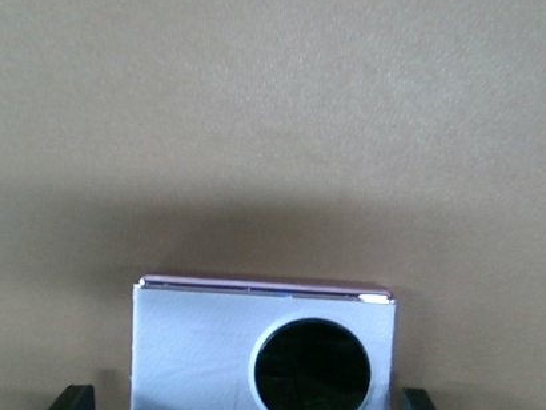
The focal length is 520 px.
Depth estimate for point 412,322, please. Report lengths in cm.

Approximately 15.8 cm.

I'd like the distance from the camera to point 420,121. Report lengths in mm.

Approximately 152 mm.

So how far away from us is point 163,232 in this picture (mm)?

The depth is 158 mm.

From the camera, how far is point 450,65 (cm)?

Approximately 15.0 cm.

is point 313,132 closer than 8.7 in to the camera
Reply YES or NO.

YES

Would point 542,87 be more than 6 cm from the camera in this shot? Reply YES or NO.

YES

